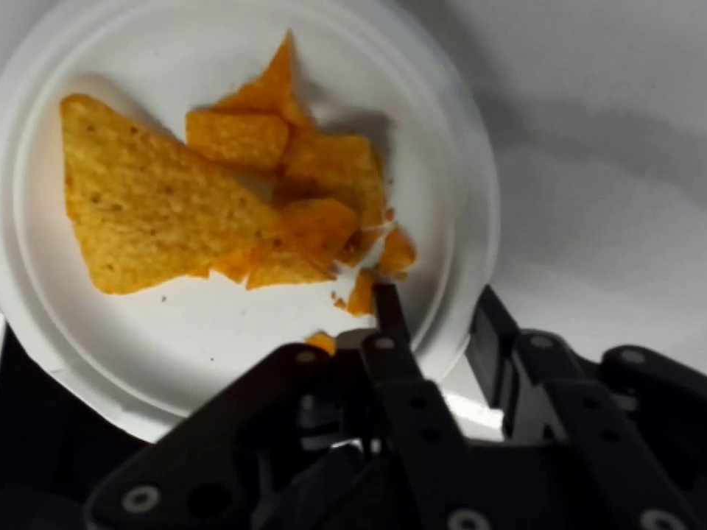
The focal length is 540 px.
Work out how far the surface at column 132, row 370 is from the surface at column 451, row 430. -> The distance from the surface at column 132, row 370 to the surface at column 451, row 430 is 130 mm.
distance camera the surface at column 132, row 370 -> The depth of the surface at column 132, row 370 is 182 mm.
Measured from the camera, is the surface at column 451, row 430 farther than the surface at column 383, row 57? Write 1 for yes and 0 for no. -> 0
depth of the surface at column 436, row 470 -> The surface at column 436, row 470 is at a depth of 79 mm.
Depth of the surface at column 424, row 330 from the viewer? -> Along the camera's viewing axis, the surface at column 424, row 330 is 165 mm out.
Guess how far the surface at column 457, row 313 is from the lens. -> The surface at column 457, row 313 appears at a camera distance of 162 mm.
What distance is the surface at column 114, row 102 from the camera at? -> The photo places the surface at column 114, row 102 at a depth of 157 mm.
